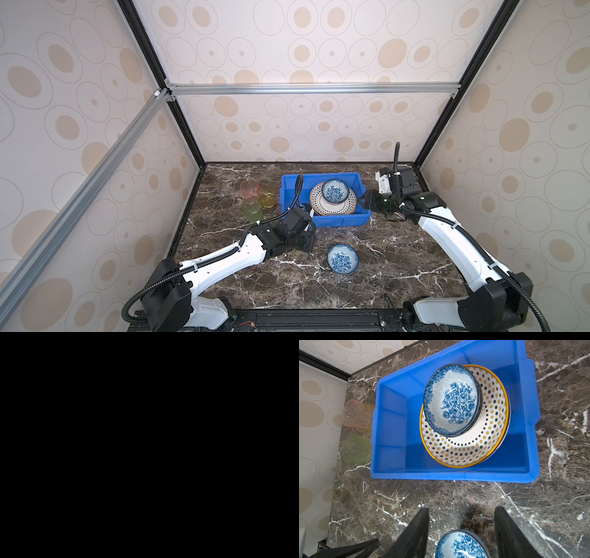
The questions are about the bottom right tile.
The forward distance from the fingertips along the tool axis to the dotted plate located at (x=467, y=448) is 18.4 cm.
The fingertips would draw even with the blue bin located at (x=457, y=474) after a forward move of 11.0 cm.
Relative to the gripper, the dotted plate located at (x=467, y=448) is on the right.
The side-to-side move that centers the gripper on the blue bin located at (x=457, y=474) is 0.5 cm left.
